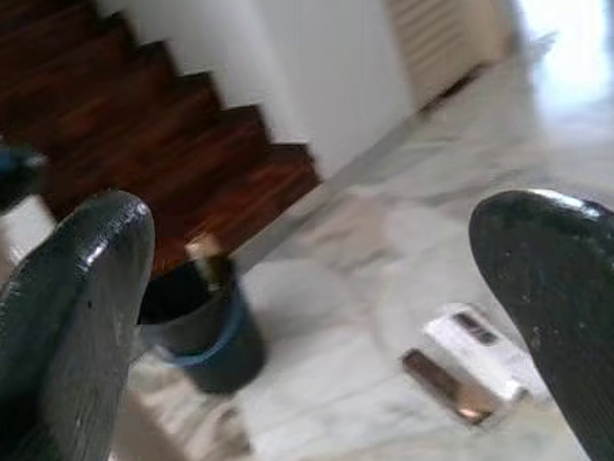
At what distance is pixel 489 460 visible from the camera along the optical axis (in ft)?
3.242

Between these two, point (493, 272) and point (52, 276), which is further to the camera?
point (493, 272)

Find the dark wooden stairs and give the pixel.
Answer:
[175,142]

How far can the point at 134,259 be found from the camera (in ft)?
0.291

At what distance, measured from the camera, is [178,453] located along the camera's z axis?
0.210 meters

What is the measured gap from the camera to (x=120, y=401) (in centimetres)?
7.9

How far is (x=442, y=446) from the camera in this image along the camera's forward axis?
1.044 metres

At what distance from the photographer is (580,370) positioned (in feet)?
0.254

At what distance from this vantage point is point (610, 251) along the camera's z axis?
0.237ft

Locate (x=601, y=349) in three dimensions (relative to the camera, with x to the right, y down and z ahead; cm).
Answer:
(3.7, 1.5, 7.2)

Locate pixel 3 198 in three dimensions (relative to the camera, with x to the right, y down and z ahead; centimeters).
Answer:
(-9.9, -1.0, 17.3)

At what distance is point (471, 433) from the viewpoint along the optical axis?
1047mm

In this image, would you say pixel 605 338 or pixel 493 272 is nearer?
pixel 605 338

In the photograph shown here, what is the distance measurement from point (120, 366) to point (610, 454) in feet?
0.221

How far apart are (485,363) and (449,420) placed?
0.141m

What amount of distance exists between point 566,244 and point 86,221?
0.229ft
